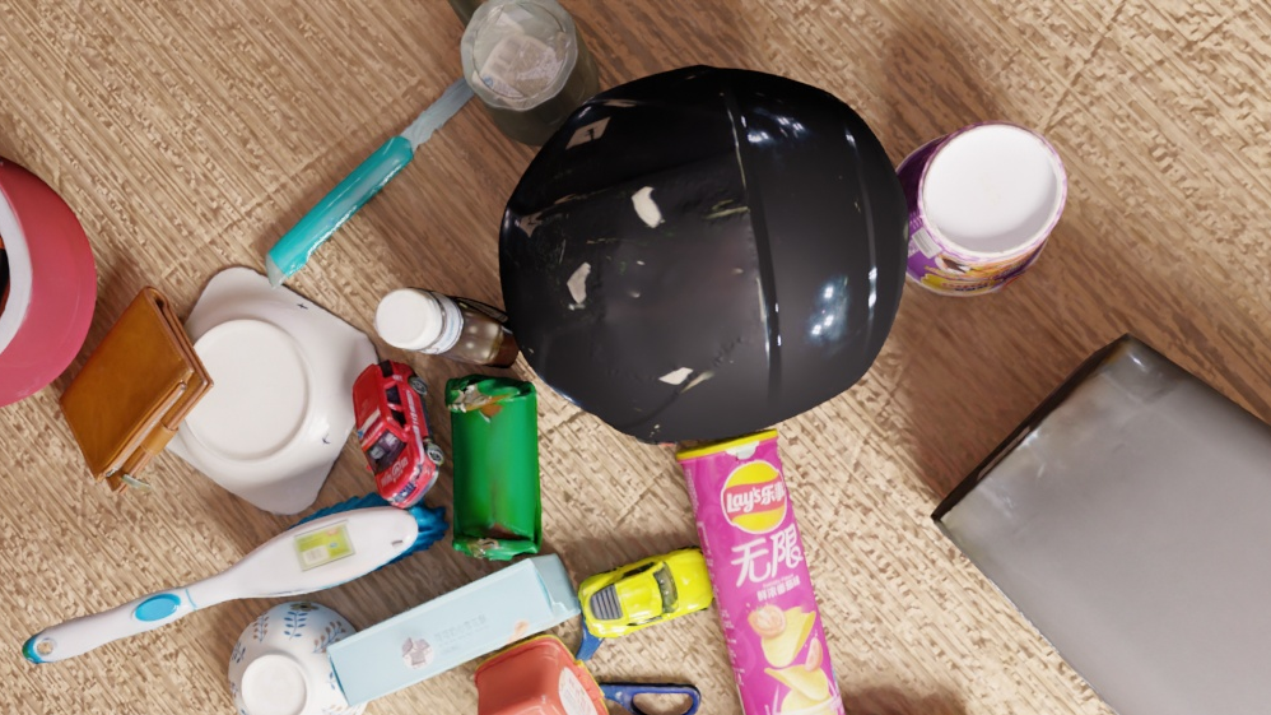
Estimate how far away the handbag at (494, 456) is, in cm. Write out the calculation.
Edges: (490, 376), (498, 561)
True span ≈ 13.0 cm
Apparent span = √((498 - 490)² + (561 - 376)²) = 185 px
Focal length ≈ 1170 px
Depth = focal length × true span / apparent span = 1170 × 13.0 / 185 = 82.2 cm
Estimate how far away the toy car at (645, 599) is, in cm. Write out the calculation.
Edges: (582, 613), (709, 573)
True span ≈ 9.4 cm
Apparent span = √((709 - 582)² + (613 - 573)²) = 133 px
Depth = focal length × true span / apparent span = 1170 × 9.4 / 133 = 82.7 cm
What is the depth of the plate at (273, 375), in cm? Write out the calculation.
Edges: (315, 303), (217, 484)
True span ≈ 15.9 cm
Apparent span = √((315 - 217)² + (484 - 303)²) = 206 px
Depth = focal length × true span / apparent span = 1170 × 15.9 / 206 = 90.3 cm
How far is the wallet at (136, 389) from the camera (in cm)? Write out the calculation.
Edges: (183, 328), (84, 458)
True span ≈ 12.6 cm
Apparent span = √((183 - 84)² + (458 - 328)²) = 163 px
Depth = focal length × true span / apparent span = 1170 × 12.6 / 163 = 90.4 cm
